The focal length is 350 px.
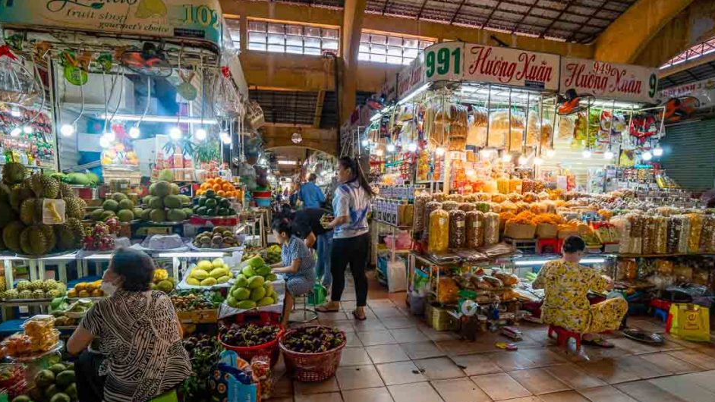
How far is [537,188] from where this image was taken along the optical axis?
643cm

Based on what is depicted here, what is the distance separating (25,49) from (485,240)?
5795mm

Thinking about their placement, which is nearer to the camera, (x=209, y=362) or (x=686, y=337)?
(x=209, y=362)

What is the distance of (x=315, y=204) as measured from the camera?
778cm

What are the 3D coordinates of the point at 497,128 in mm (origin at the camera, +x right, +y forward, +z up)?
(2244, 5544, 1156)

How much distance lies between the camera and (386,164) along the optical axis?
9310 mm

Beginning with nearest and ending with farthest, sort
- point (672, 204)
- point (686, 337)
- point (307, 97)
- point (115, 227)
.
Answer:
point (115, 227) → point (686, 337) → point (672, 204) → point (307, 97)

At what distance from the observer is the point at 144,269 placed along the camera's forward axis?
2.06 metres

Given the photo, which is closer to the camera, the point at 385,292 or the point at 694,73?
the point at 385,292

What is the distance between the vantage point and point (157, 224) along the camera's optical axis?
385 centimetres

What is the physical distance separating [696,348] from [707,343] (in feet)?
0.88

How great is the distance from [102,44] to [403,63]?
33.8 ft

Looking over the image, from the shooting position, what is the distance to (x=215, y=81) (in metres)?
4.48

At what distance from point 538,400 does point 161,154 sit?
584 cm

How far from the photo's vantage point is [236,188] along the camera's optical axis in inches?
222

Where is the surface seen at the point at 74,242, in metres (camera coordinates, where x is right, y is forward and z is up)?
(-2.44, 2.99, -0.36)

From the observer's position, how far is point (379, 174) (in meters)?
9.94

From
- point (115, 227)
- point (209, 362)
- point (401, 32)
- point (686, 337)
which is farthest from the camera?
point (401, 32)

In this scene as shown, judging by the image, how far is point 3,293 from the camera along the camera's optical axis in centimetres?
330

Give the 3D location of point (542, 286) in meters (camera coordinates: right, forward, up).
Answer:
(2.12, 3.94, -0.98)

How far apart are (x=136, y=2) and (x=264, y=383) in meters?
3.74

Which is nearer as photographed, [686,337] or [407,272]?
[686,337]

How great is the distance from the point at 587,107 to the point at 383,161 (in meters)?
5.05
